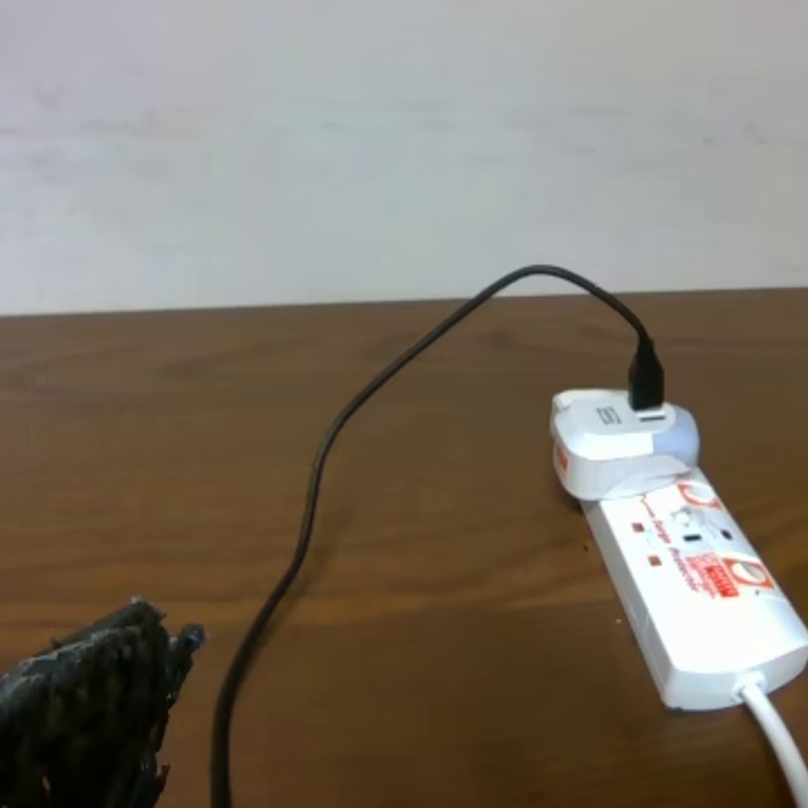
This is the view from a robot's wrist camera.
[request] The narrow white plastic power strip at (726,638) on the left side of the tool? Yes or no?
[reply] no
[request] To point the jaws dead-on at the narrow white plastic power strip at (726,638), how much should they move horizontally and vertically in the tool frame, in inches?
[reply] right by 3 inches; down by 5 inches
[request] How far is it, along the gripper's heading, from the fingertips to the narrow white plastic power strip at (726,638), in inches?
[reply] roughly 6 inches
